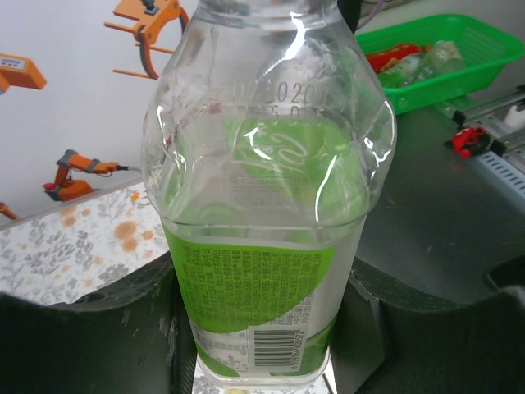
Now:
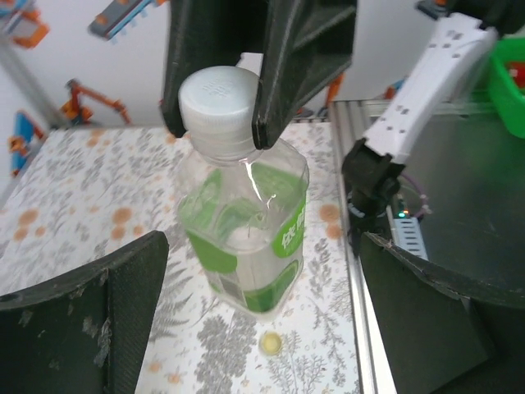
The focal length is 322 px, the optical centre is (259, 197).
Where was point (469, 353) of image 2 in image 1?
on the gripper
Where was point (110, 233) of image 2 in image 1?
hidden
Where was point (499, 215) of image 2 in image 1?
[392, 188]
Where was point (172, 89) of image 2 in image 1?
moved
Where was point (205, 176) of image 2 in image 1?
moved
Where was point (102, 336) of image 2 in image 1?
on the gripper
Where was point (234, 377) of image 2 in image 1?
out of view
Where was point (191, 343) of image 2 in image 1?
out of view
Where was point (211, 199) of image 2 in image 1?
moved
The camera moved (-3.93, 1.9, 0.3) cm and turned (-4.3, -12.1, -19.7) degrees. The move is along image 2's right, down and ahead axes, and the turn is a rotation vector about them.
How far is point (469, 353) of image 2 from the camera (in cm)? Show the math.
Match in image 1: it moves with the camera, so can't triangulate
Depth ≈ 7.1 cm
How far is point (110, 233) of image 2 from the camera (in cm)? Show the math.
Match in image 1: hidden, so can't triangulate
Depth ≈ 61.4 cm
